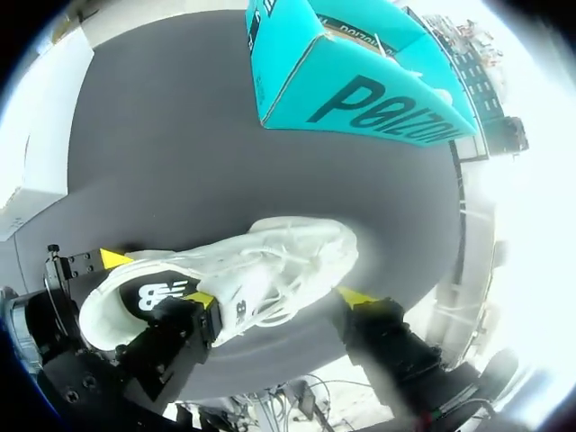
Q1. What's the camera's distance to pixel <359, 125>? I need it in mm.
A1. 227 millimetres

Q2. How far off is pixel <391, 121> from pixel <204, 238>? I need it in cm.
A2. 28.4 centimetres

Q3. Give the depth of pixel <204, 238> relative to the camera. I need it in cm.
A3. 20.2 centimetres

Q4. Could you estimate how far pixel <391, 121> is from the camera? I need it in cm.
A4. 20.6 centimetres

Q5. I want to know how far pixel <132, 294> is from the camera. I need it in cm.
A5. 13.4 centimetres

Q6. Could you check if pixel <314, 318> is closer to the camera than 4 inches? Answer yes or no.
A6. no

